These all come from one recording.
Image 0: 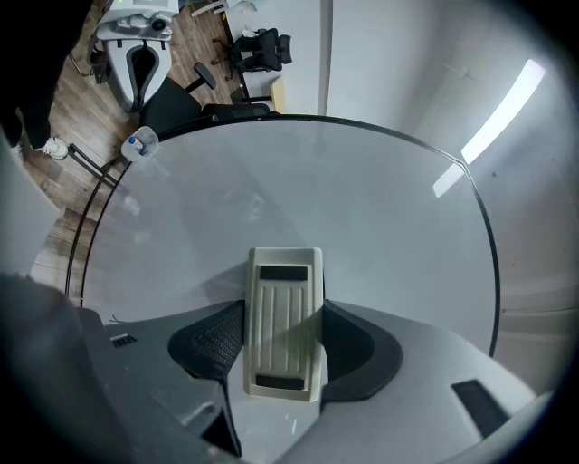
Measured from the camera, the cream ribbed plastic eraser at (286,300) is 3 inches away.
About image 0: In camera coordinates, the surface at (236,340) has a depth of 3 inches.
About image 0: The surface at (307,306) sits 3 inches from the camera.
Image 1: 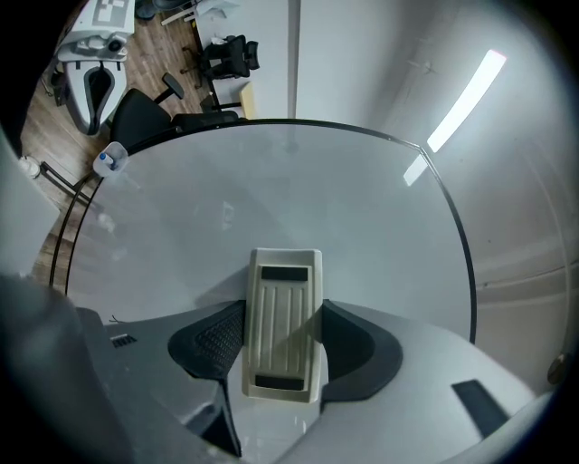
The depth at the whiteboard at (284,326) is 3 inches.
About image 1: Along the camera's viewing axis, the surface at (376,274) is 5 inches out.
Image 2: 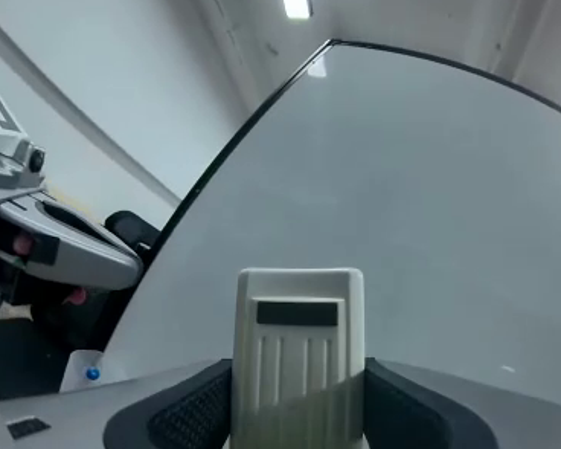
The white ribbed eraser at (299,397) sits 3 inches from the camera.
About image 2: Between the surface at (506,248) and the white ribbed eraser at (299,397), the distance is 11 inches.
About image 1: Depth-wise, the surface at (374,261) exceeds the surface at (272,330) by 2 inches.
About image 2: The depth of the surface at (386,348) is 8 inches.
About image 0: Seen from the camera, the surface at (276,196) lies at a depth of 6 inches.
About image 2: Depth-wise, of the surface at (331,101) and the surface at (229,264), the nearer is the surface at (229,264).
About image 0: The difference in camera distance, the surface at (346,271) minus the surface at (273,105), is -64 inches.
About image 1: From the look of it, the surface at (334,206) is 6 inches from the camera.
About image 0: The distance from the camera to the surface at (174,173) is 7 inches.
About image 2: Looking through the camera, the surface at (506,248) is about 8 inches away.
